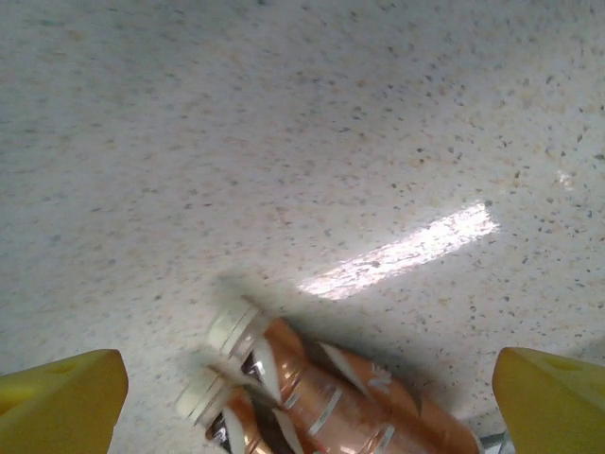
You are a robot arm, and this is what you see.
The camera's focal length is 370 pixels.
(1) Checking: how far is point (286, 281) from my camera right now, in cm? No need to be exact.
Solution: About 22 cm.
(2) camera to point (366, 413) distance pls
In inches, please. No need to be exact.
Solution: About 8 in.
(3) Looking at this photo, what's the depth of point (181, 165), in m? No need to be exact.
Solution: Close to 0.20 m.
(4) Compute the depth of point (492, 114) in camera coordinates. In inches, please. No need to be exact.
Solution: Approximately 7 in.
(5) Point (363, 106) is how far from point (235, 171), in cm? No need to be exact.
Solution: Best guess: 7 cm.
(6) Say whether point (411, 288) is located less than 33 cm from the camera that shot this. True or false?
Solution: True
